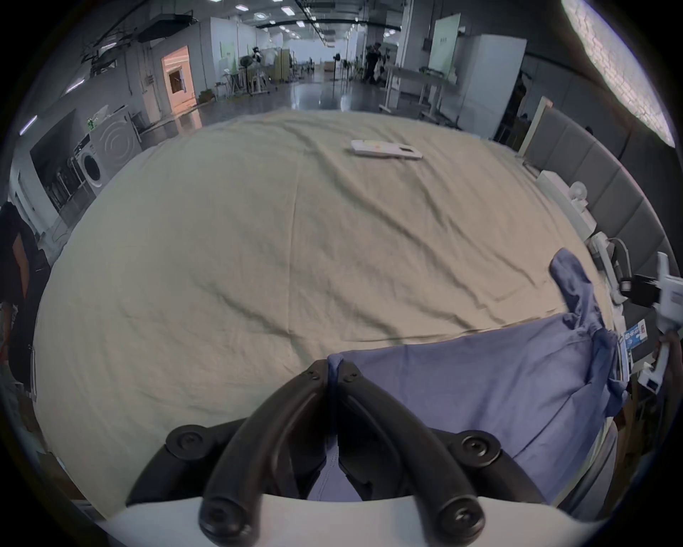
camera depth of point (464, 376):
155 millimetres
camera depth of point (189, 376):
138 millimetres
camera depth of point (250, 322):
173 millimetres
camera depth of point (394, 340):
173 millimetres
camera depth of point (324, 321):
179 millimetres
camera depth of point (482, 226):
273 millimetres
